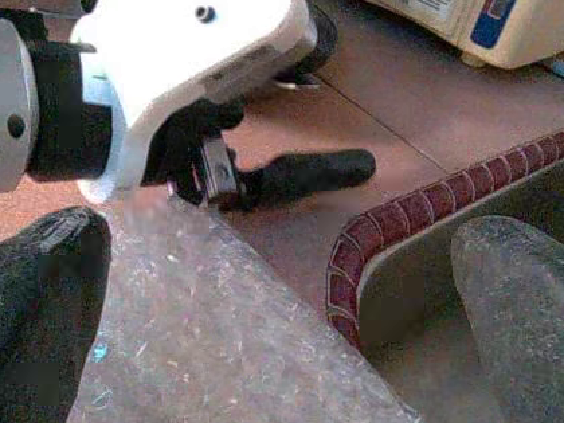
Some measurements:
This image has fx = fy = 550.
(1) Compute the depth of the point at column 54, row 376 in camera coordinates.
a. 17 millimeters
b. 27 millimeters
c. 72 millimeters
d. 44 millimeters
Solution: c
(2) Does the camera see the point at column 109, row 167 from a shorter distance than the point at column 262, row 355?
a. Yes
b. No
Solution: b
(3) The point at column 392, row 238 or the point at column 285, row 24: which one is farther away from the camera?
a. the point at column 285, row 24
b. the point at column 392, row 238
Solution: b
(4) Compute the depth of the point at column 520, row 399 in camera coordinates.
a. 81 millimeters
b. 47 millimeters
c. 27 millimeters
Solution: a
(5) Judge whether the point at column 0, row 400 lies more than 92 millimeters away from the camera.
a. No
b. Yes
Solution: a
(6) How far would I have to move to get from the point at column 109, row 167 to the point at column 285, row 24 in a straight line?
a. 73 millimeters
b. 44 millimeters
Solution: a
